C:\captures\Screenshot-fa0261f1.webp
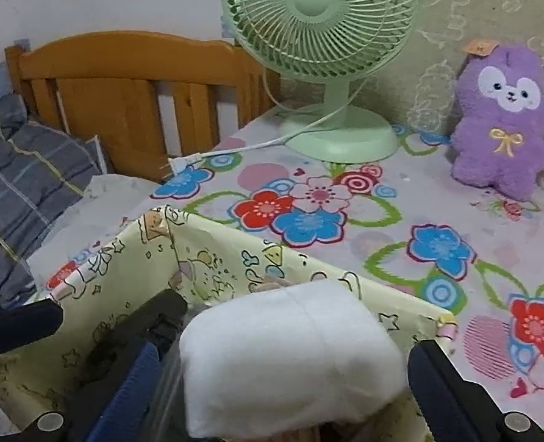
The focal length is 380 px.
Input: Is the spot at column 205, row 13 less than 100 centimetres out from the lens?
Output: Yes.
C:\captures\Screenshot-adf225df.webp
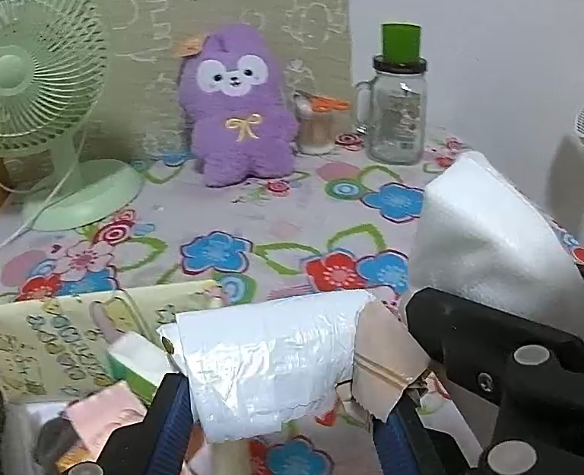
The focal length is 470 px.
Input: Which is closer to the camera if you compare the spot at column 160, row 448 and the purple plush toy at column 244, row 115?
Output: The spot at column 160, row 448.
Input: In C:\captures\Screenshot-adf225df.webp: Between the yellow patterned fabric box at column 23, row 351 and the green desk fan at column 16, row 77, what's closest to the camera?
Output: The yellow patterned fabric box.
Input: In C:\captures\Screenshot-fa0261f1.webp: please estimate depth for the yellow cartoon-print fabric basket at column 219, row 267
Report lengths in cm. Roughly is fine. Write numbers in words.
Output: Twenty-four centimetres.
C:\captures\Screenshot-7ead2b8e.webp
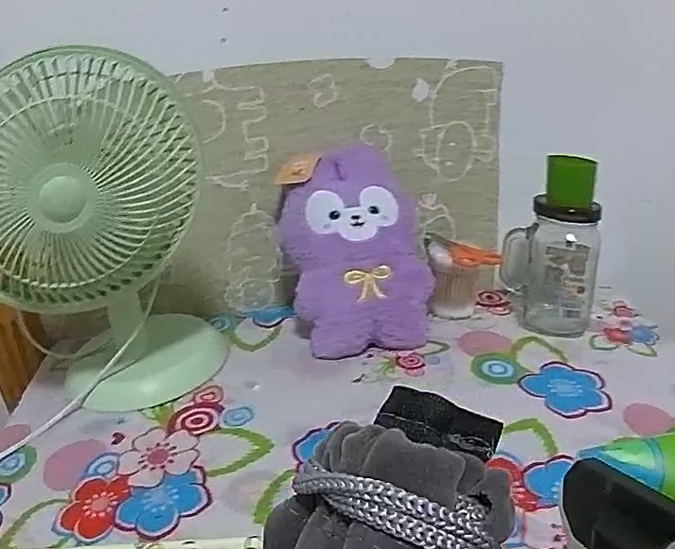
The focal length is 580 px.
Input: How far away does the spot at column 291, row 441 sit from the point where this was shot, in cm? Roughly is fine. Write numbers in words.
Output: Forty-four centimetres.
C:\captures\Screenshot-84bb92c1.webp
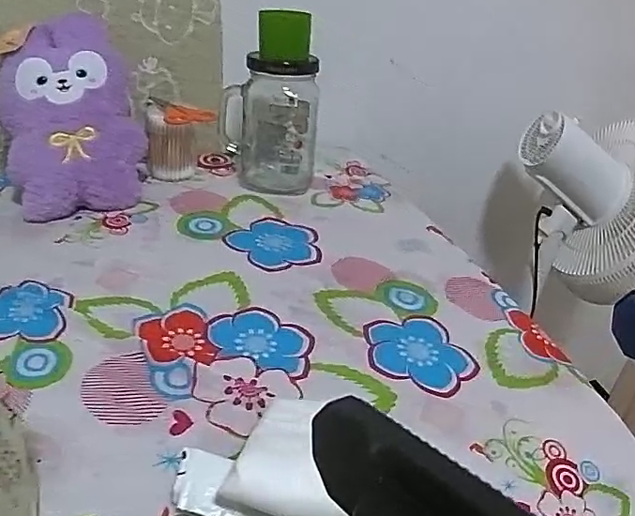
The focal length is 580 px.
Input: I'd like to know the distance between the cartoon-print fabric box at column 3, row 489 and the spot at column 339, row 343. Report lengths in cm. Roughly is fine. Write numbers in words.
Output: Twenty-six centimetres.
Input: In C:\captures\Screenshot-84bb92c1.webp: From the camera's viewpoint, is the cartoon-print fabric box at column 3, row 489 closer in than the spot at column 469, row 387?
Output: Yes.
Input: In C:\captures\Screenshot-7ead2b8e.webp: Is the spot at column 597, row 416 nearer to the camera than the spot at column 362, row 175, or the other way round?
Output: The spot at column 597, row 416.
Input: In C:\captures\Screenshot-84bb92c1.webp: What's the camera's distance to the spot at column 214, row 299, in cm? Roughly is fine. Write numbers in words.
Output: Forty-two centimetres.
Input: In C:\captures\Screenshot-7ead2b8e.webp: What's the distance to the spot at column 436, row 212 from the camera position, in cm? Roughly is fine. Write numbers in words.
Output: Sixty-eight centimetres.
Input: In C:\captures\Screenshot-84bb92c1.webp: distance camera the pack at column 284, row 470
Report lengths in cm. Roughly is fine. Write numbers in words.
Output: Twenty-four centimetres.
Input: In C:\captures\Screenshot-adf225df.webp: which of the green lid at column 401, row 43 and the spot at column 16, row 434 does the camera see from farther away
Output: The green lid at column 401, row 43.
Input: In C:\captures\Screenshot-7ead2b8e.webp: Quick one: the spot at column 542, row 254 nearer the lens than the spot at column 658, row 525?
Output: No.
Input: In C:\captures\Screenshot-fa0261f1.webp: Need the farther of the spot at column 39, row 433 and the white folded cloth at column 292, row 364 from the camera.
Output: The white folded cloth at column 292, row 364.
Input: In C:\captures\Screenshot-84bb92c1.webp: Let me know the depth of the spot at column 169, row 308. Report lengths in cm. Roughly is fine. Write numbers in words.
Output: Forty-one centimetres.
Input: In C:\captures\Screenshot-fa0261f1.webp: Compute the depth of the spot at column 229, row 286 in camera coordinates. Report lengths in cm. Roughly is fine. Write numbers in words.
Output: Twenty-four centimetres.
